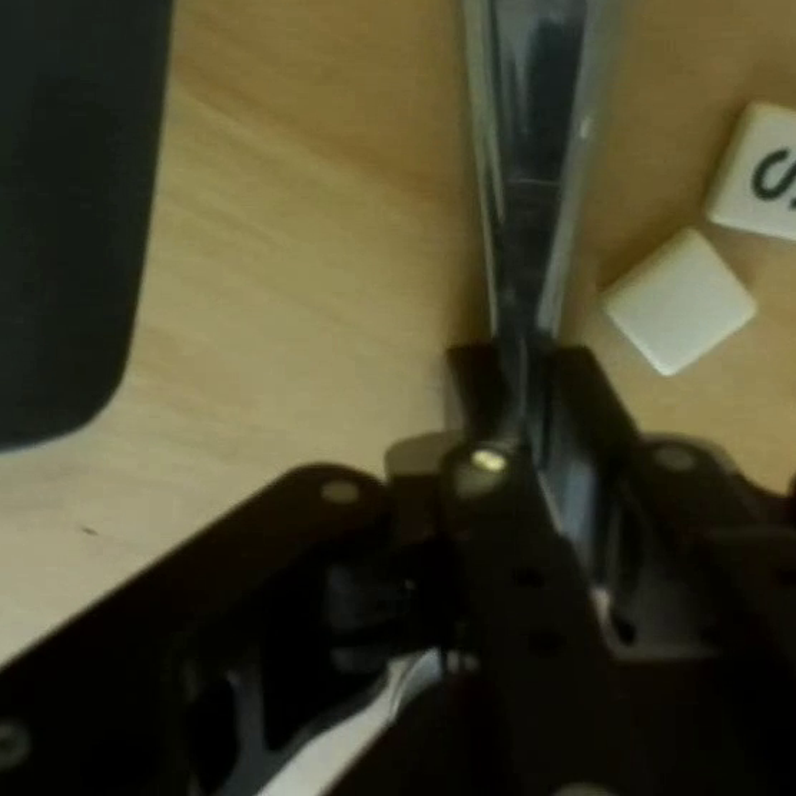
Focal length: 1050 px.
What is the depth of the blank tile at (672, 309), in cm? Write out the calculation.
Physical span ≈ 1.8 cm
Edges: (633, 341), (726, 266)
Span in pixels = √((726 - 633)² + (341 - 266)²) = 119 px
Depth = focal length · physical span / span in pixels = 1050 · 1.8 / 119 = 15.9 cm
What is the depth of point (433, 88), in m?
0.150
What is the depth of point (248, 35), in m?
0.146
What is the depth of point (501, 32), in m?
0.143
